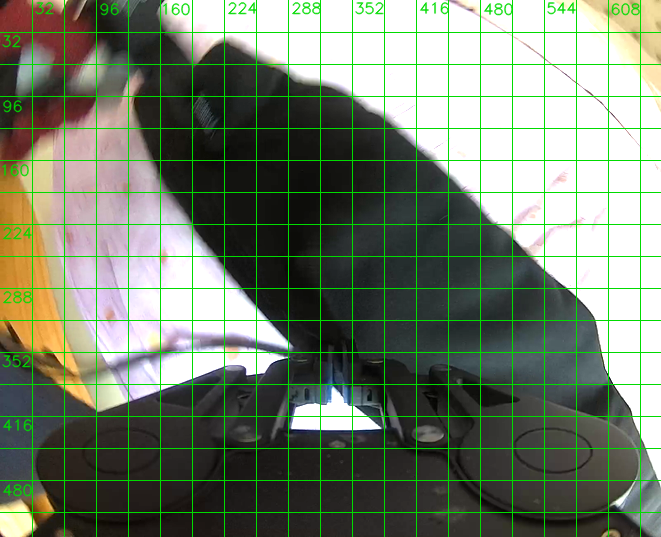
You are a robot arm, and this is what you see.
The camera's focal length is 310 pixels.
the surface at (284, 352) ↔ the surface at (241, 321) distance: 3.7 centimeters.
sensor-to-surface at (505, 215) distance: 23.8 centimeters.
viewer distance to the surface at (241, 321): 20.1 centimeters.
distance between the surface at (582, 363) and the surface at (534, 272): 8.5 centimeters.
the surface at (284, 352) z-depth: 19.4 centimeters.
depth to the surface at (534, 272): 20.7 centimeters.
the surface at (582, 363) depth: 17.5 centimeters.
